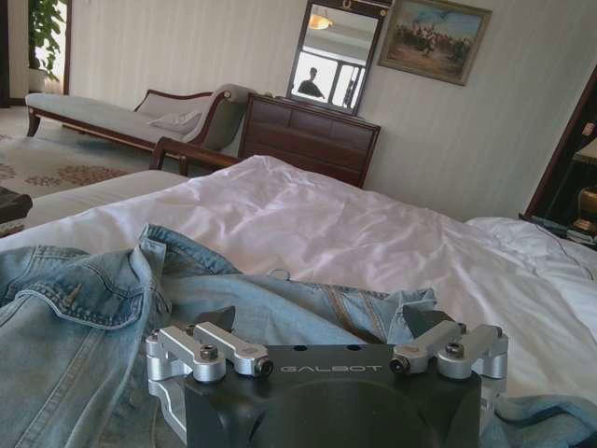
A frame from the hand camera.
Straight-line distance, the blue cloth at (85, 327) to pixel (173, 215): 42.3 cm.
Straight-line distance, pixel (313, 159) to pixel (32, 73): 391.5 cm.
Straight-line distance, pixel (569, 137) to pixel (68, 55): 482.9 cm.
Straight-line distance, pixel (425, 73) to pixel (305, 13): 119.9 cm.
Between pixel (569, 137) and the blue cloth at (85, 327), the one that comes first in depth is the blue cloth at (85, 327).
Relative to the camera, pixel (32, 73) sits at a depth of 450.6 cm.
